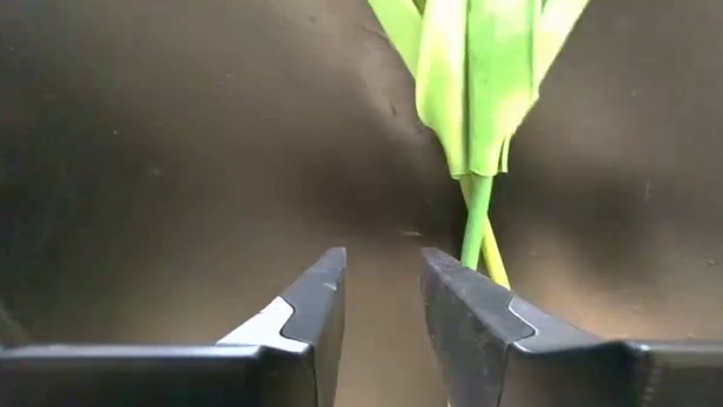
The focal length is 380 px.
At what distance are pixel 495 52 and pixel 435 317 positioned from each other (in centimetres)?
6.7

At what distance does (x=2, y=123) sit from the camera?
149 millimetres

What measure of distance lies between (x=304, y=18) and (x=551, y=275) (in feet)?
0.350

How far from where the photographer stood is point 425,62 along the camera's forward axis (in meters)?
0.101

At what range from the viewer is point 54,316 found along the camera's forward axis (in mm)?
167

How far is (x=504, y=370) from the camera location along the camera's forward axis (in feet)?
0.204

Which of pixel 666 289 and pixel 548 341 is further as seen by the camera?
pixel 666 289

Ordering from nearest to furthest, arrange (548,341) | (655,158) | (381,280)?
(548,341), (655,158), (381,280)

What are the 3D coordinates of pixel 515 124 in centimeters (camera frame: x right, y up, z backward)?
(4.1, 2.1, -10.2)

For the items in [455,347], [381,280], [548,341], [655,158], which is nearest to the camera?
[548,341]

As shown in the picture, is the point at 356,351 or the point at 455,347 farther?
the point at 356,351

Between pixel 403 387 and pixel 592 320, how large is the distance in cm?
6.5

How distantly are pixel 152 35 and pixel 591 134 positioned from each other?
0.139 metres

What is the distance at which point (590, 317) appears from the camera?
115mm

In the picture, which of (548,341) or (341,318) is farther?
(341,318)

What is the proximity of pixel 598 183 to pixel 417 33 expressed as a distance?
0.065 metres

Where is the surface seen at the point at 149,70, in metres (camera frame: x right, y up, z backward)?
(-0.073, 0.045, -0.128)

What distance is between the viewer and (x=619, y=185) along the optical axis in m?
0.106

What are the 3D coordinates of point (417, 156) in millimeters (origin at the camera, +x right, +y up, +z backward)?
(17, 14, -115)

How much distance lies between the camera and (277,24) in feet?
0.378

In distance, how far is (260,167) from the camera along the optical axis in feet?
0.419

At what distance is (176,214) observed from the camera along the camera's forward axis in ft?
0.459

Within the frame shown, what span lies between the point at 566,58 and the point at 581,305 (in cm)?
7.1
